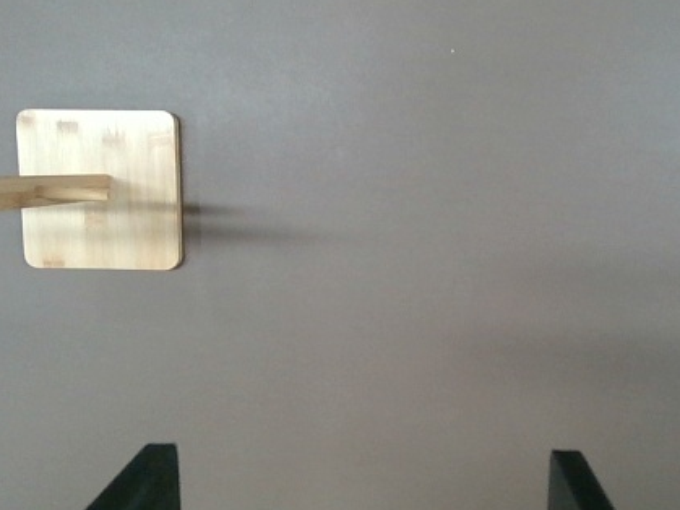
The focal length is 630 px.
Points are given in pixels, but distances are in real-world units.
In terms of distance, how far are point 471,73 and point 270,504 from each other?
504 millimetres

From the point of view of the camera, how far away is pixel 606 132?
0.608 m

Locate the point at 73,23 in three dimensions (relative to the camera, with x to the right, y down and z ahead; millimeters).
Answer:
(-264, -231, 650)

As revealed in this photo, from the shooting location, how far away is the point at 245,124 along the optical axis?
2.118ft

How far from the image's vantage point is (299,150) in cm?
64.3

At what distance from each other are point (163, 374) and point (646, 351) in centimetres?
51.2

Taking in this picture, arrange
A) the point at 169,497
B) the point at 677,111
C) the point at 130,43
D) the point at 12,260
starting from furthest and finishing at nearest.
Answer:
1. the point at 12,260
2. the point at 130,43
3. the point at 677,111
4. the point at 169,497

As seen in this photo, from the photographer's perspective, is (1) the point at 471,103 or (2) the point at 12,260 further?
(2) the point at 12,260

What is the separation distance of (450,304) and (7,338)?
471 mm

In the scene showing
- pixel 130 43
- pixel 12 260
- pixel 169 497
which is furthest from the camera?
pixel 12 260

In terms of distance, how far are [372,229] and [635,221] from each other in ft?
0.886

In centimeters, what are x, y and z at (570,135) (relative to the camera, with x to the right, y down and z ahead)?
(23.2, -12.0, 61.2)

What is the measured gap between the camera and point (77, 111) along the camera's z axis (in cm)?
65.3

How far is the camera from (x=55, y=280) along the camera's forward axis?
2.260ft

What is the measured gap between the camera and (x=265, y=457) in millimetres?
691

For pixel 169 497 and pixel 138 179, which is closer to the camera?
pixel 169 497

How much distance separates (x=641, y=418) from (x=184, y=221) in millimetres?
524

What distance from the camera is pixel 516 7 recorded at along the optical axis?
0.601m

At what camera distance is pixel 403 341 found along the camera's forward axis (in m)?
0.658

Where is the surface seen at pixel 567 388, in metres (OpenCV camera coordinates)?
(0.241, 0.142, 0.647)

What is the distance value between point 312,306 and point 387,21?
0.974 ft

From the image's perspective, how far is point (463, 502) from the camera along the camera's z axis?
2.215 feet

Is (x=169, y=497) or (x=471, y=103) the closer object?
(x=169, y=497)
